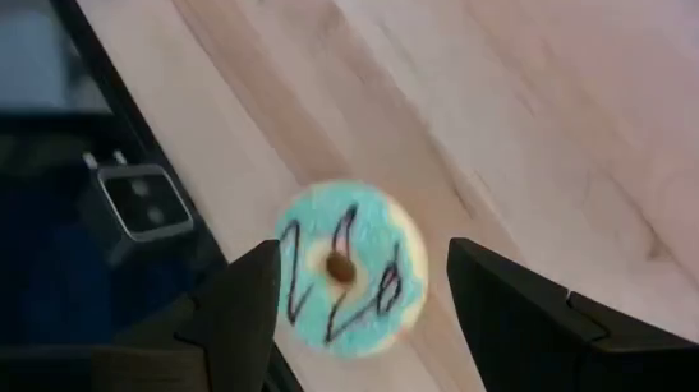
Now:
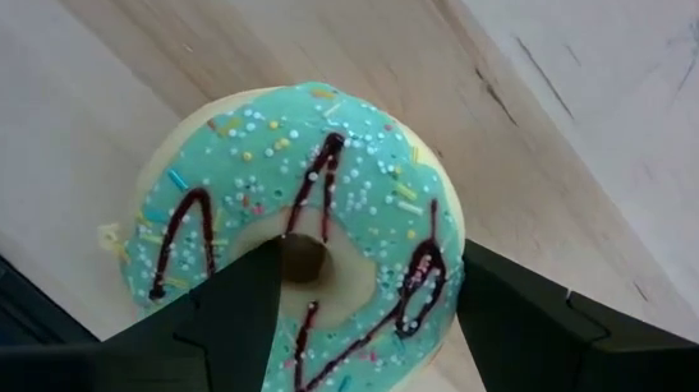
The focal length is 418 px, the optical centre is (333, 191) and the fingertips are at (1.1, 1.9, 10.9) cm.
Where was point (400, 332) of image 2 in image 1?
[378, 312]
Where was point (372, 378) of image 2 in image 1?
[364, 336]
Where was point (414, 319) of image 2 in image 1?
[385, 306]
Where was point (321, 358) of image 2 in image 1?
[342, 319]
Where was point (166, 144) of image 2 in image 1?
[290, 200]
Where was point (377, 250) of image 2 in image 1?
[369, 264]
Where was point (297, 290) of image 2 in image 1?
[337, 283]
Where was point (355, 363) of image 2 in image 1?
[357, 326]
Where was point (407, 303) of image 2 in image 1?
[381, 294]
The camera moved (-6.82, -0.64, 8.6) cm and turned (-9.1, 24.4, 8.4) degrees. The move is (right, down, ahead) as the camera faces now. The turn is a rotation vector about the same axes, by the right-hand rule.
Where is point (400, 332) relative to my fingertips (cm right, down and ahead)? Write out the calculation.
Match in image 1: (378, 312)
Lens distortion: small
Corrected for the turn = (378, 312) rotated by (9.1, -24.4, -8.4) degrees = (210, 251)
Parallax in x = 210 - 400 = -190 px
Pixels from centre = 210 - 333 = -123 px
Depth = (focal length * move right - pixels from centre * move ahead) / parallax = (418 * (-6.82) - (-123) * 8.6) / (-190) = (-2850.76 - (-1057.8)) / (-190) = -1792.96 / (-190) = 9.4 cm
Right of the camera = (x - centre x) * depth / focal length = (400 - 333) * 9.4 / 418 = 1.5 cm
Down from the camera = (y - centre y) * depth / focal length = (332 - 191) * 9.4 / 418 = 3.2 cm
From the fingertips = (right, down, depth) - fingertips = (1.5, 3.2, 9.4) - (1.1, 1.9, 10.9) = (0.4, 1.3, -1.5) cm
If I closed now, would that point be between the fingertips? yes
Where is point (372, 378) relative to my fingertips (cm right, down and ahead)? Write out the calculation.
Match in image 1: (364, 336)
Lens distortion: small
Corrected for the turn = (364, 336) rotated by (9.1, -24.4, -8.4) degrees = (199, 277)
Parallax in x = 199 - 372 = -173 px
Pixels from centre = 199 - 333 = -134 px
Depth = (focal length * move right - pixels from centre * move ahead) / parallax = (418 * (-6.82) - (-134) * 8.6) / (-173) = (-2850.76 - (-1152.4)) / (-173) = -1698.36 / (-173) = 9.8 cm
Right of the camera = (x - centre x) * depth / focal length = (372 - 333) * 9.8 / 418 = 0.9 cm
Down from the camera = (y - centre y) * depth / focal length = (378 - 191) * 9.8 / 418 = 4.4 cm
From the fingertips = (right, down, depth) - fingertips = (0.9, 4.4, 9.8) - (1.1, 1.9, 10.9) = (-0.2, 2.5, -1.1) cm
If I closed now, would that point be between the fingertips? no
